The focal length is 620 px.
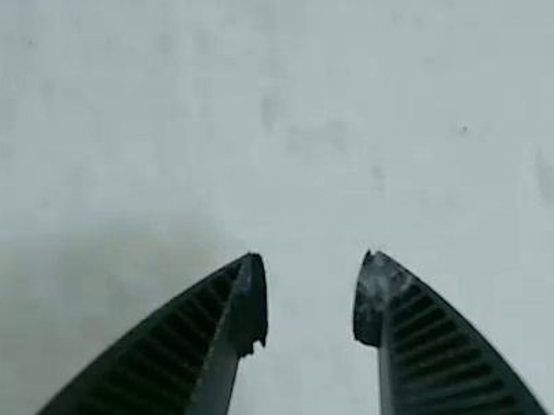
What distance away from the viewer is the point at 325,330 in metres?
0.179

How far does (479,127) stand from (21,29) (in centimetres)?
14.3

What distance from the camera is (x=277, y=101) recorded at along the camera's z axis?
19.0 cm

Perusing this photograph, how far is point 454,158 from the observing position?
0.646 ft

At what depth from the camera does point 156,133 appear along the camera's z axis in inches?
7.10

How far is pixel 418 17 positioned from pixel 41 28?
11.8 cm

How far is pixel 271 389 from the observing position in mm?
172

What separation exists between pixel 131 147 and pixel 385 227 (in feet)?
0.259

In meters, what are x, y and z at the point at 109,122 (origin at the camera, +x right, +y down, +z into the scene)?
(-0.047, -0.024, 0.178)

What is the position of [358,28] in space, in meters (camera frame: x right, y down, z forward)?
(0.026, -0.059, 0.201)

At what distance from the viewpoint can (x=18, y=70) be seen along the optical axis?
0.577ft

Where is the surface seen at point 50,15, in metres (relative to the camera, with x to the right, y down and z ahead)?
(-0.064, -0.054, 0.181)

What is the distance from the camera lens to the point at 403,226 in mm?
192

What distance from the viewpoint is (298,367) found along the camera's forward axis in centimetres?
17.5

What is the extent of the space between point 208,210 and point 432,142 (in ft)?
0.248

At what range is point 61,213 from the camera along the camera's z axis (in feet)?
0.559

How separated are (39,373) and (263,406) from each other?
0.192ft

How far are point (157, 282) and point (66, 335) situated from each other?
0.086ft
